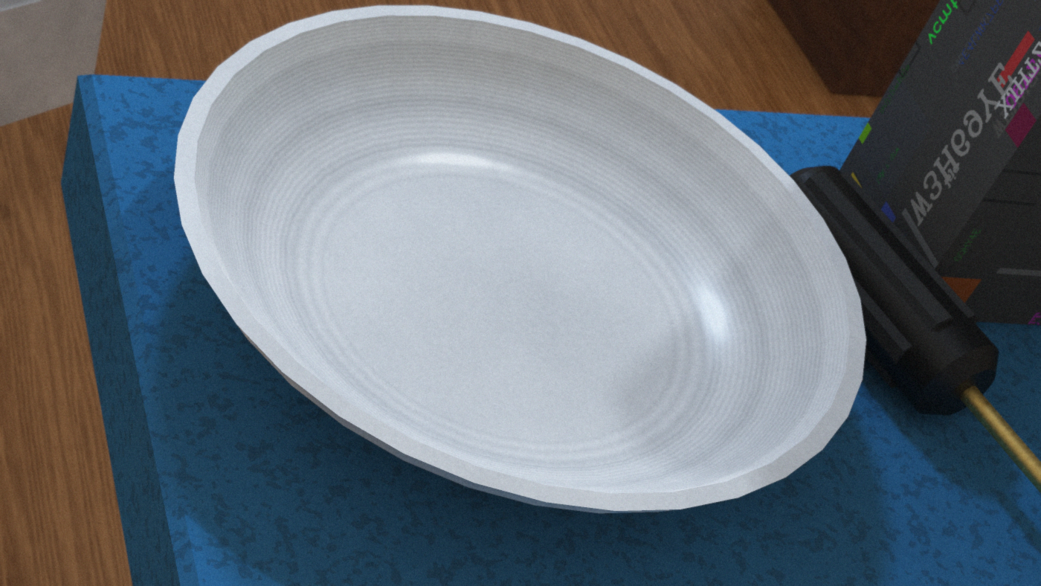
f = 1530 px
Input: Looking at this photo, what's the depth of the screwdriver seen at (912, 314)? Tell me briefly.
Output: Looking through the camera, the screwdriver seen at (912, 314) is about 0.273 meters away.
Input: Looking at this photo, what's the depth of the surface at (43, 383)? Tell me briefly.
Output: Looking through the camera, the surface at (43, 383) is about 1.078 meters away.
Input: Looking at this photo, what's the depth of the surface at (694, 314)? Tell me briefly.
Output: Looking through the camera, the surface at (694, 314) is about 0.271 meters away.
